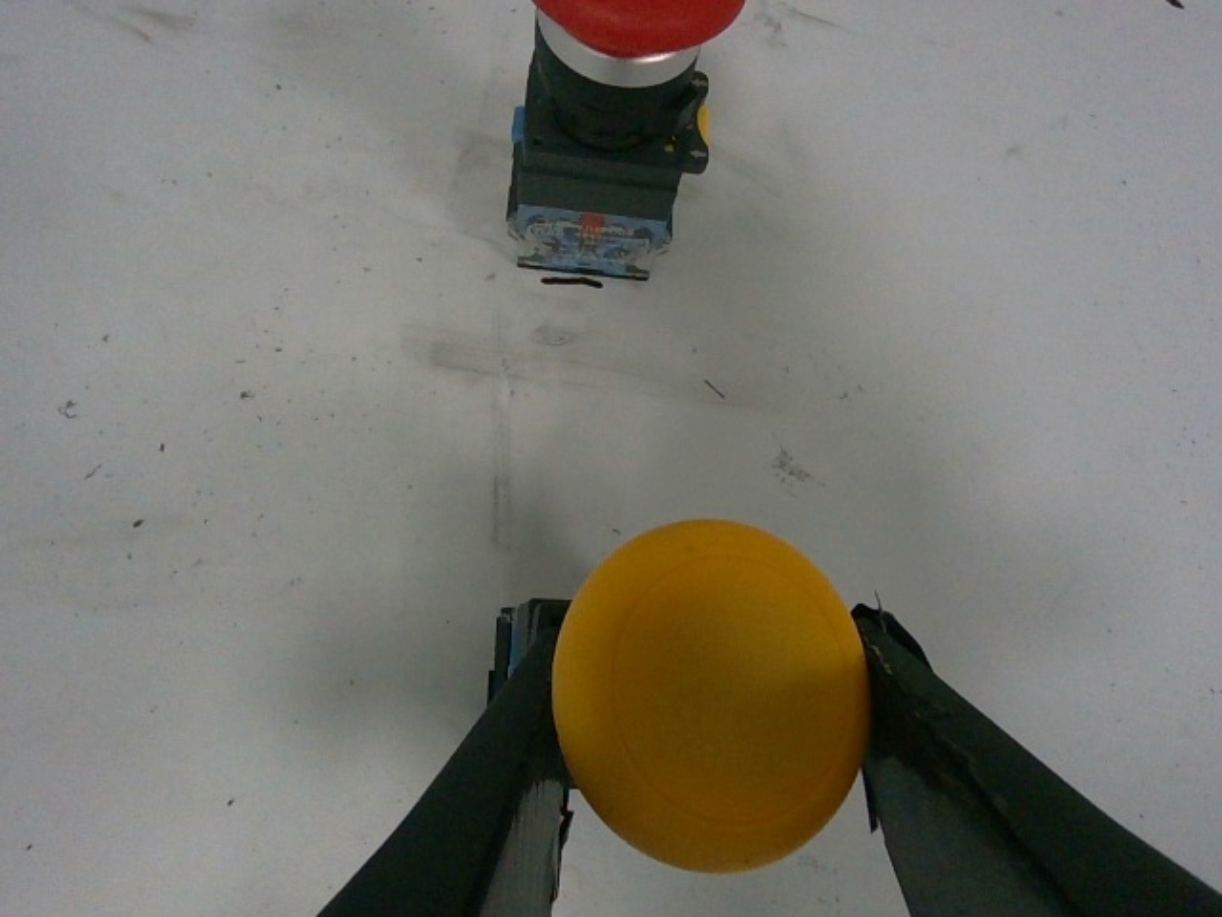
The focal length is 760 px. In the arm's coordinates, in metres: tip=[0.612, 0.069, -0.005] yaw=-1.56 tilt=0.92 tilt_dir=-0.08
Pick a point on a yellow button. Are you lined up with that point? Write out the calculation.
Yellow button: at (711, 688)
Where the gripper would land, going straight down: (671, 638)
Error right in the image ≈ 0.001 m
Error up in the image ≈ -0.009 m
Image right, in the arm's axes = (cos(yaw), sin(yaw)) = (cos(-1.56), sin(-1.56)) = (0.011, -1.000)
Image up, in the arm's axes = (-sin(yaw), cos(yaw)) = (1.000, 0.011)
Move = error right × image right + error up × image up = 0.001 × (0.011, -1.000) + (-0.009) × (1.000, 0.011) = (-0.009, -0.001) m
Target = tip + move = (0.612, 0.069) + (-0.009, -0.001) = (0.603, 0.068) m
Length of the move = √((-0.009)² + (-0.001)²) = 0.009 m
Lined up (within 0.02 m)? 0.009 < 0.02, so yes
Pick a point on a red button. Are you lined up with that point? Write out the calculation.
Red button: at (642, 33)
Where the gripper would land, going straight down: (671, 638)
Error right in the image ≈ -0.007 m
Error up in the image ≈ 0.090 m
Image right, in the arm's axes = (cos(yaw), sin(yaw)) = (cos(-1.56), sin(-1.56)) = (0.011, -1.000)
Image up, in the arm's axes = (-sin(yaw), cos(yaw)) = (1.000, 0.011)
Move = error right × image right + error up × image up = -0.007 × (0.011, -1.000) + 0.090 × (1.000, 0.011) = (0.090, 0.008) m
Target = tip + move = (0.612, 0.069) + (0.090, 0.008) = (0.702, 0.077) m
Length of the move = √(0.090² + 0.008²) = 0.090 m
Lined up (within 0.02 m)? 0.090 ≥ 0.02, so no
